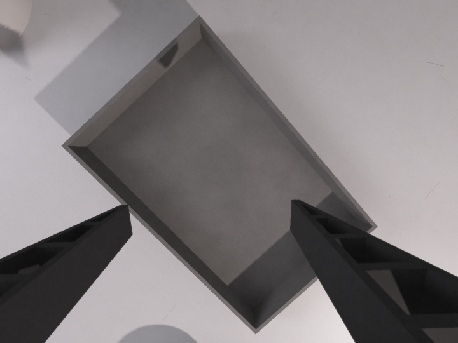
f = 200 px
What's the vertical misalignment between the gripper heading and point (430,253), seen in the wrist cam? No need to be exact. Tell me briefly.
Looks like 8 cm down.
What's the vertical misalignment between the gripper heading and point (378,220), seen in the wrist cam? No need to be exact. Tell me briefly.
Looks like 4 cm down.
What's the vertical misalignment between the gripper heading and point (187,232), seen in the wrist cam? No need to be exact. Tell me briefly.
Looks like 4 cm down.
Please report the left/right offset of point (378,220) from the gripper. No need to be exact. Tell me briefly.
Should be 15 cm right.
my fingertips and the tray at pixel (214,173), less than 3 cm apart? (yes/no)
no
i need the depth for point (378,220)
No need to be exact. Tell me briefly.
I'd estimate 20 cm.
From the jaws, how far left or right is point (430,253)? No need to be exact. Tell me briefly.
21 cm right or so.
After a 3 cm push forward along its pointing axis, is the end effector still shy of point (187,232)? (yes/no)
yes
